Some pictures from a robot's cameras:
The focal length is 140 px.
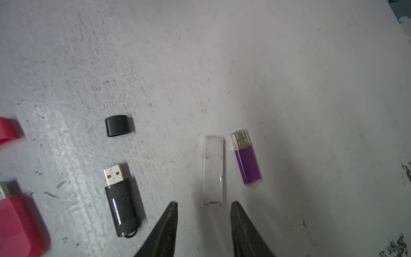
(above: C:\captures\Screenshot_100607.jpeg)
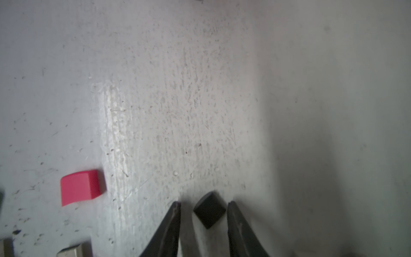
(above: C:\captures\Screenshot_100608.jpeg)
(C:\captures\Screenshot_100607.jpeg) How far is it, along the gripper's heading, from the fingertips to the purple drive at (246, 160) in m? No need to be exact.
roughly 0.05 m

